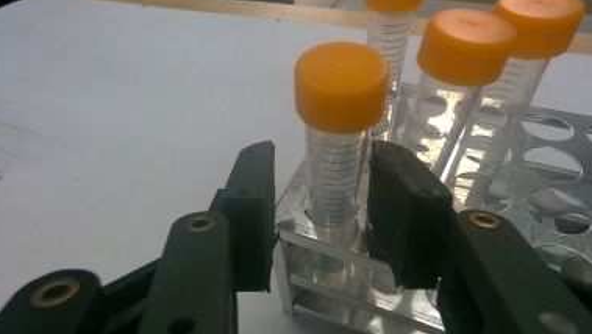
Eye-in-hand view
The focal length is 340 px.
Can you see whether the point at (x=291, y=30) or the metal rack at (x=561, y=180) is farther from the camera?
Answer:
Depth comparison of the point at (x=291, y=30) and the metal rack at (x=561, y=180): the farther is the point at (x=291, y=30).
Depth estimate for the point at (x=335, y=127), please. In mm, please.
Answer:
The depth of the point at (x=335, y=127) is 74 mm.
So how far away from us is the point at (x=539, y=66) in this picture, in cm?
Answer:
The distance between the lens and the point at (x=539, y=66) is 9.4 cm.
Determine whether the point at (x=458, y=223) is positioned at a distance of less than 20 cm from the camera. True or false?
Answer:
true
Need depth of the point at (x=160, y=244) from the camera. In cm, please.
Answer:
Looking through the camera, the point at (x=160, y=244) is about 19.4 cm away.
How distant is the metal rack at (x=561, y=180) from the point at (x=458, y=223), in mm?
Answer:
In the real scene, the point at (x=458, y=223) and the metal rack at (x=561, y=180) are separated by 74 mm, point to point.
